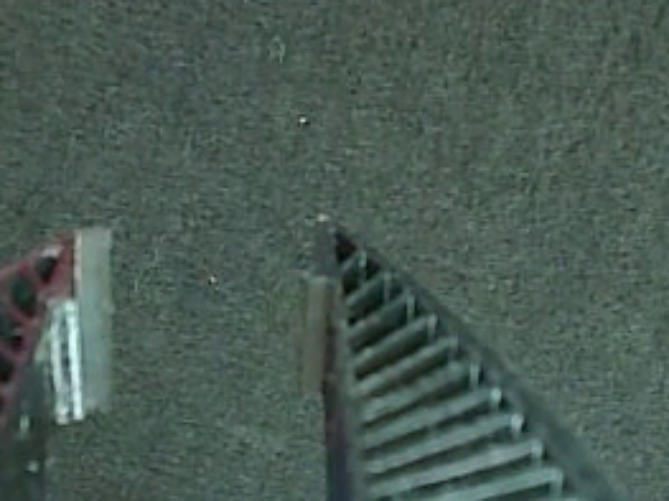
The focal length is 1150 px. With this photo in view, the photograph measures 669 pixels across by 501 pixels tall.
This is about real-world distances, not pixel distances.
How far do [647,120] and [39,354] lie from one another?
0.17 m

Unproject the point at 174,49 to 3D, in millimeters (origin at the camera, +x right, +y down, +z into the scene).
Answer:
(-30, -38, 215)

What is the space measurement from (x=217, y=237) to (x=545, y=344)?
0.08 meters

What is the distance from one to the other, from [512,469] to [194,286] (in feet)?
0.49

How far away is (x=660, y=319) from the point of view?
0.27 m

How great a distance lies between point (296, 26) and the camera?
0.22m

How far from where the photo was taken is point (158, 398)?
25.5 cm

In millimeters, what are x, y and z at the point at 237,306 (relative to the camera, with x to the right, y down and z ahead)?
(-20, 12, 246)

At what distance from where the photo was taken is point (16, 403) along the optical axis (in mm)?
106

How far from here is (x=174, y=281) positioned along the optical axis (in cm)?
24.0

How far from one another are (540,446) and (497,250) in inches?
6.01

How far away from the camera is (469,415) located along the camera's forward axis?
0.11 metres

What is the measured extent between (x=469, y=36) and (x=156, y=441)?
0.11 meters

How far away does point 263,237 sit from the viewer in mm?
239

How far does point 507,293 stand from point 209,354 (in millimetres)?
66

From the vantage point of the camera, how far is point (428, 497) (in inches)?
3.79

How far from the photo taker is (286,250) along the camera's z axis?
0.24 meters

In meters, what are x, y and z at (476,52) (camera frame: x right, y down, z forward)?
(0.028, -0.039, 0.229)
